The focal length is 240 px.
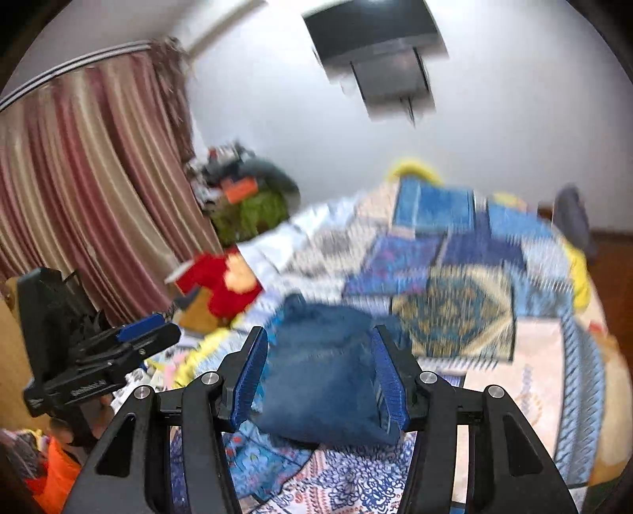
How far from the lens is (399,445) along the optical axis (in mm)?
235

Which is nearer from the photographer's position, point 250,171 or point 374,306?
point 374,306

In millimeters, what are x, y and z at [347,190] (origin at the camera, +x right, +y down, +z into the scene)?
(205, -548, 1672)

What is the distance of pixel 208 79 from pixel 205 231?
136.0 centimetres

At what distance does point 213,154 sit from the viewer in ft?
5.072

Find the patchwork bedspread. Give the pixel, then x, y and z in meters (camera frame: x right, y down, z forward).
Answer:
(454, 316), at (0.226, 0.082, 0.355)

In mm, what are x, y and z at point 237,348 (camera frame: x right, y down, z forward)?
(-170, 171, 469)

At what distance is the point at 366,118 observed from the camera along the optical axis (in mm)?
1285

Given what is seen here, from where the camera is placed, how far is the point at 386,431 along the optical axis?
19.5cm

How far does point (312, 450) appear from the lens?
0.280 metres

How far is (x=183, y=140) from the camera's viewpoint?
1699 millimetres

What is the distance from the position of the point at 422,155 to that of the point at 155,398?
1584 millimetres

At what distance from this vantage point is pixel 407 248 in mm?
625

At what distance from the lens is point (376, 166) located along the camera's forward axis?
1.467 meters

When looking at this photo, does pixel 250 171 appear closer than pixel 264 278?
No

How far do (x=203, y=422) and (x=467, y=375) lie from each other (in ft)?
1.146

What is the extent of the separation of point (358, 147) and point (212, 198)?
1055 millimetres

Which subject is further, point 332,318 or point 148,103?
point 148,103
